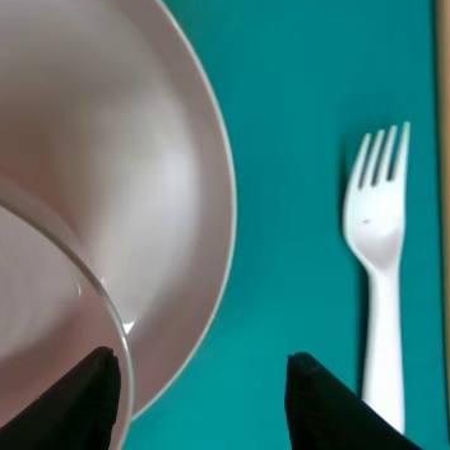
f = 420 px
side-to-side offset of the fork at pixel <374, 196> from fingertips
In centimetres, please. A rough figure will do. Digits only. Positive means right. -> 6
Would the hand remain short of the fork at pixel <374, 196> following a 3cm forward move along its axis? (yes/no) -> Yes.
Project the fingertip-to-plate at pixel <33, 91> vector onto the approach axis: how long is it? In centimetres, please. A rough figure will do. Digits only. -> 5
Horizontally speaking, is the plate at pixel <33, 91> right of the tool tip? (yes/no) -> No.
